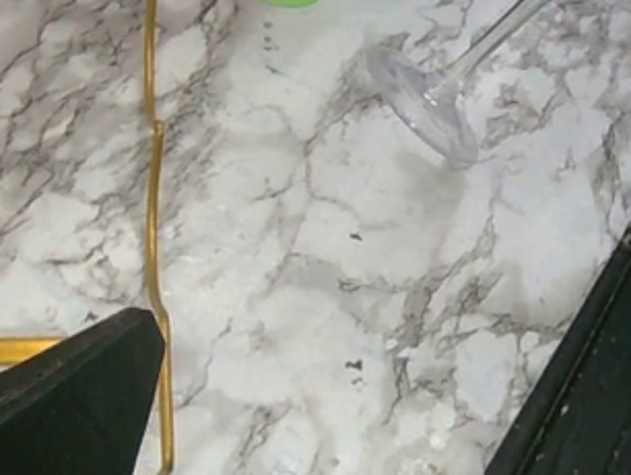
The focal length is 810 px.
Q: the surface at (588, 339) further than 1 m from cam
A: no
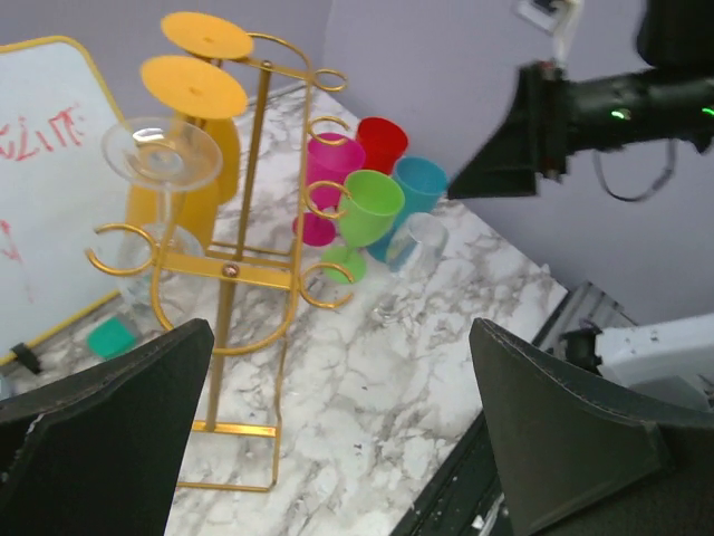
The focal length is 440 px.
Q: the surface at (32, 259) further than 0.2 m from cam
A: yes
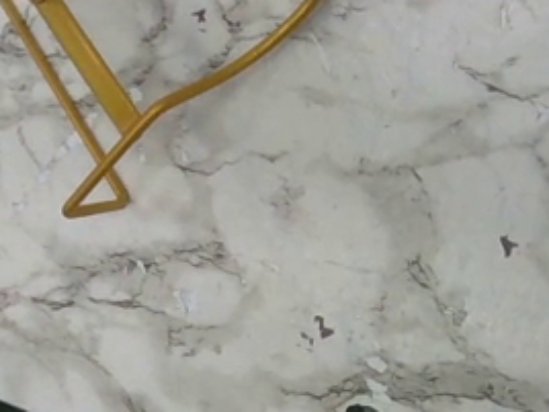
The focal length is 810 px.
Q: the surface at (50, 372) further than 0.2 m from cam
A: yes
